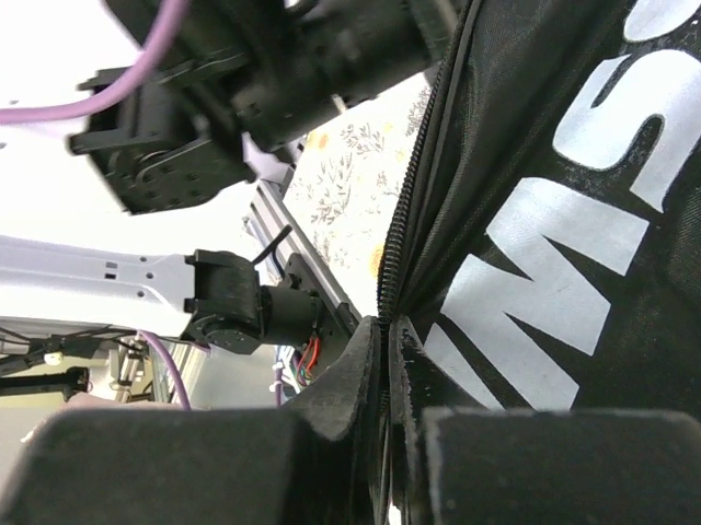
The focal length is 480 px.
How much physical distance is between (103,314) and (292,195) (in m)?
0.308

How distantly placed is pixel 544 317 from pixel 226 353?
2.027 feet

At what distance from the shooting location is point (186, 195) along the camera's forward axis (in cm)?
28.2

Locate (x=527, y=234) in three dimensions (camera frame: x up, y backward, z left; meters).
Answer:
(0.013, -0.220, -0.085)

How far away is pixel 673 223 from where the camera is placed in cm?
20.2

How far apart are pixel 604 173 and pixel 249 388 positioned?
55.9cm

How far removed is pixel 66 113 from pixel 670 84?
289 millimetres

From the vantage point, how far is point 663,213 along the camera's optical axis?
204mm

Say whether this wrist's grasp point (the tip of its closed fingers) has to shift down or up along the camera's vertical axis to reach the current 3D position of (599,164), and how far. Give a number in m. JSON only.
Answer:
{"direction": "up", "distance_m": 0.065}

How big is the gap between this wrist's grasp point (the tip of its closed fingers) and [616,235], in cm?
13.3

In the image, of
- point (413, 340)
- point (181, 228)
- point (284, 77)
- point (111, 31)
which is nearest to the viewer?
point (413, 340)

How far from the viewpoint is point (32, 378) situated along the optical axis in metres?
1.126

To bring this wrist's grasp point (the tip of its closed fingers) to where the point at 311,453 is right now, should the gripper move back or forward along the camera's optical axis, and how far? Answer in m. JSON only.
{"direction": "back", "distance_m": 0.110}

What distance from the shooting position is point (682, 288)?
20.2 centimetres

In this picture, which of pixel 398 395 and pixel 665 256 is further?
pixel 665 256

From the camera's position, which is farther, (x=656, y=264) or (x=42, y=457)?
(x=656, y=264)

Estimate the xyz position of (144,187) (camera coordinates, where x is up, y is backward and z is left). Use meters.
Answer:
(0.042, -0.275, 0.115)

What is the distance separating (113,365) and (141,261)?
887 mm

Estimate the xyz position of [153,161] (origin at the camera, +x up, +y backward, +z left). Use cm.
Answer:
(5.4, -26.1, 10.4)

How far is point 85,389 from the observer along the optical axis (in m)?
1.195

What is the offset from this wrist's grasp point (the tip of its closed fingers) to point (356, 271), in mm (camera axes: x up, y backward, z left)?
(10, -342, 4)

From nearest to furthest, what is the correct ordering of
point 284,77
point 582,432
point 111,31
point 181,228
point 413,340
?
1. point 582,432
2. point 413,340
3. point 284,77
4. point 111,31
5. point 181,228

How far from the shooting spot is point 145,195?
11.00 inches

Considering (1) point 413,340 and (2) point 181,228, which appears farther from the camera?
(2) point 181,228

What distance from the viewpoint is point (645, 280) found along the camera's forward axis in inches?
8.19

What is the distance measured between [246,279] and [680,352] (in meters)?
0.360

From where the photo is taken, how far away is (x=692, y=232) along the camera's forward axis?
0.199 m
